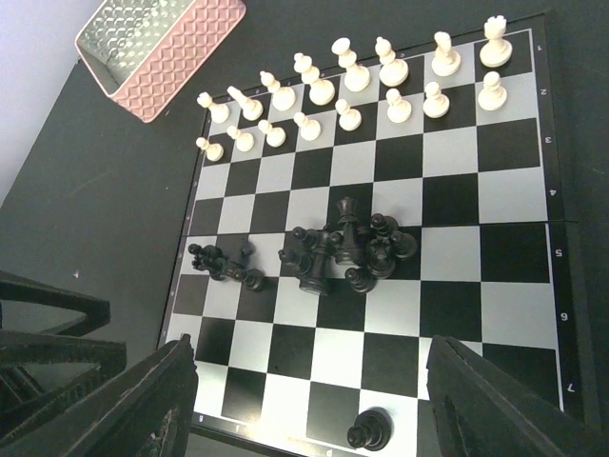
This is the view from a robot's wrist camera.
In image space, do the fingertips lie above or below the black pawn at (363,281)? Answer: Below
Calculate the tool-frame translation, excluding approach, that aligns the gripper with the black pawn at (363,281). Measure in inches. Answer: 1.2 in right and 2.0 in down
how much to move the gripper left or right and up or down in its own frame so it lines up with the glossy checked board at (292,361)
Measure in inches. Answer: 0.4 in left and 4.1 in down
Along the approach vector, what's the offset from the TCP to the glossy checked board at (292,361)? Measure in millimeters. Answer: About 102 mm
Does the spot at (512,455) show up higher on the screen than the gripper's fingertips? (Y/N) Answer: N
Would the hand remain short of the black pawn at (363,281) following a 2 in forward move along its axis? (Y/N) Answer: Y
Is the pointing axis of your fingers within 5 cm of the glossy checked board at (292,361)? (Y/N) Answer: N
